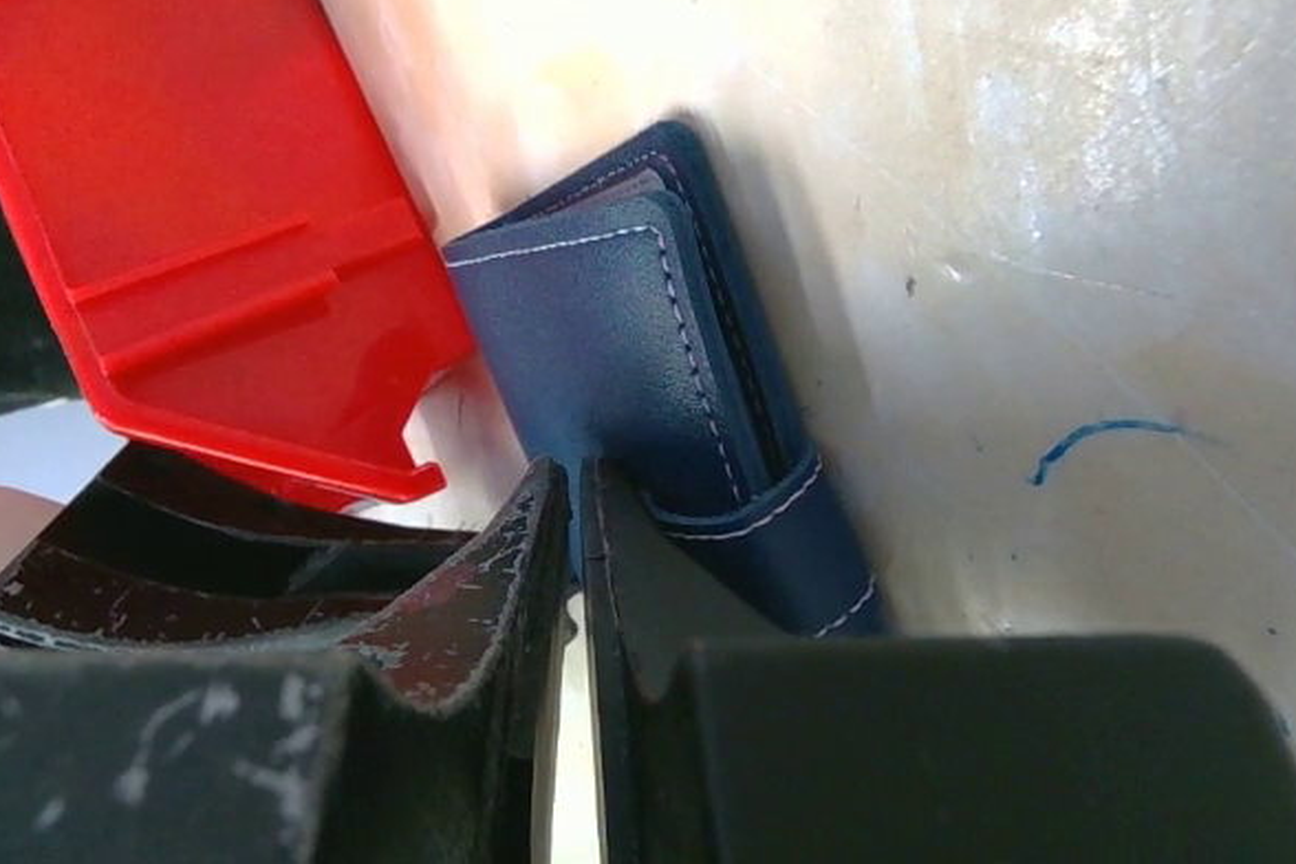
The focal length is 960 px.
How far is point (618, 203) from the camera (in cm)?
12.1
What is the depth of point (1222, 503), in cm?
7.8
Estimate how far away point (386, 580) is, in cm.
23.2
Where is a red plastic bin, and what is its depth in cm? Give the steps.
Location: (232, 263)
Opposite edges: (2, 206), (341, 50)
Span in the image = √((341 − 2)² + (206 − 50)²) = 373 px
True span ≈ 7.9 cm
Distance from the camera = focal length × true span / span in the image = 960 × 7.9 / 373 = 20.3 cm
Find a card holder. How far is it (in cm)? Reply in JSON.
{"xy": [602, 281], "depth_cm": 13.1}
